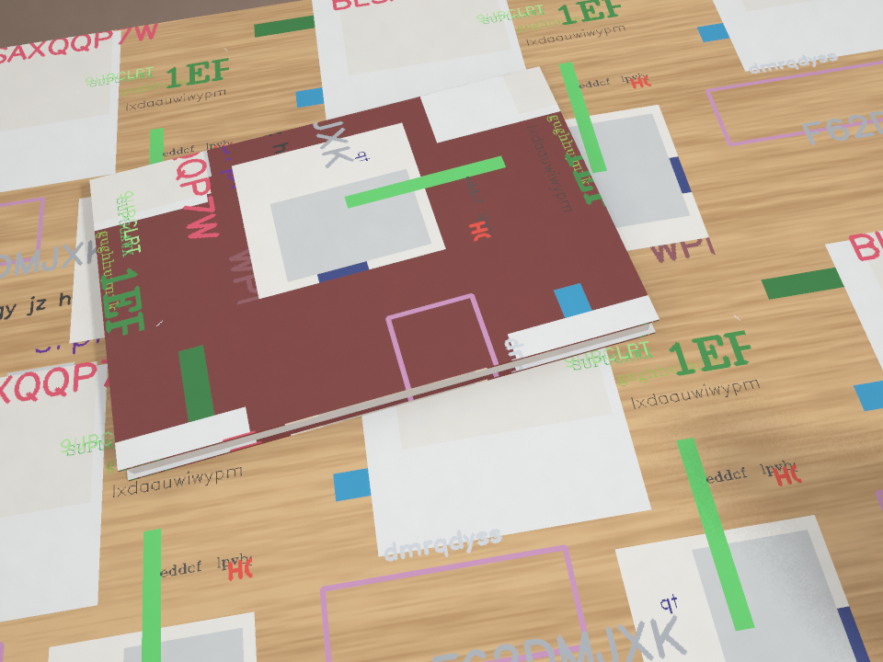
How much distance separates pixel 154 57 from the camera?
1.224ft

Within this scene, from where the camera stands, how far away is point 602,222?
0.30 meters

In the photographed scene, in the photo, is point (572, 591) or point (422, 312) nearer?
point (572, 591)

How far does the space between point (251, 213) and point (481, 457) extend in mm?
122

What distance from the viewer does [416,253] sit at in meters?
0.30

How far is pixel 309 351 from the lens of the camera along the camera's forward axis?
28.6 cm

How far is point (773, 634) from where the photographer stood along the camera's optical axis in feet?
0.80

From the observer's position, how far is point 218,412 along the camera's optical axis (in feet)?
0.91

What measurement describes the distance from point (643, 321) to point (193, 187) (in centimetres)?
16.9

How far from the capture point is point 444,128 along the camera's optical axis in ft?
1.08

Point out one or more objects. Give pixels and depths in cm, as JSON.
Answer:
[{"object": "book", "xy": [352, 270], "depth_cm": 30.1}]

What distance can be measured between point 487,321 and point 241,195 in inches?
4.11

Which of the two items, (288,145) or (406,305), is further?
(288,145)

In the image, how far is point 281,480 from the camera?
0.902ft

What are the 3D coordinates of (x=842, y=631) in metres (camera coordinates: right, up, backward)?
(0.111, -0.083, -0.243)

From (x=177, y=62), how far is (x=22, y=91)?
6.6 cm

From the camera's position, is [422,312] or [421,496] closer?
[421,496]

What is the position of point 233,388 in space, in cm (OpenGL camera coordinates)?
(-6.7, -1.8, -28.2)
